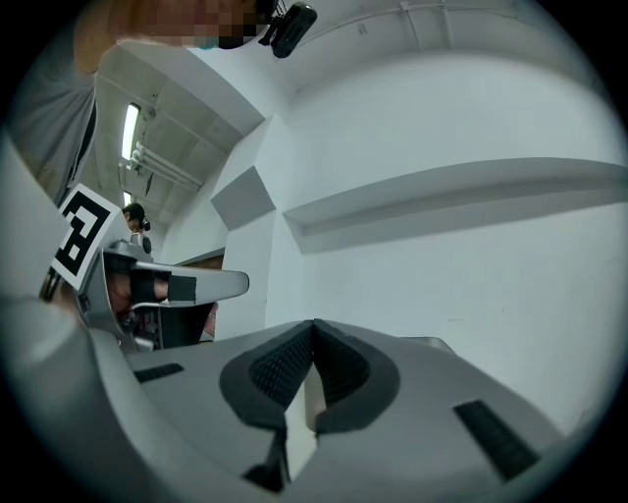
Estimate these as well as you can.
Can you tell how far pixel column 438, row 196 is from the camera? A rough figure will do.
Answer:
The camera is 0.44 meters from pixel column 438, row 196.
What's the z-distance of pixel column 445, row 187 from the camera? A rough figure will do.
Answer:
0.39 meters.
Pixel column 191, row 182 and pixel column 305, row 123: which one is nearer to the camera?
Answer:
It's pixel column 305, row 123.
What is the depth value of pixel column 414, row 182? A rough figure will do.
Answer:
Roughly 0.40 meters from the viewpoint.
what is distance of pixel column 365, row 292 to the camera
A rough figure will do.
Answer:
The depth is 0.50 meters.
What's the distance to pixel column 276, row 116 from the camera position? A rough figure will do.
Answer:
About 0.70 meters.
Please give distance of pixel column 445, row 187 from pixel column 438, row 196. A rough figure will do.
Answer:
That's roughly 0.05 meters.
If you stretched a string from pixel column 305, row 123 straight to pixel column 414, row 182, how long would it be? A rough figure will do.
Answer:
Looks like 0.80 meters.
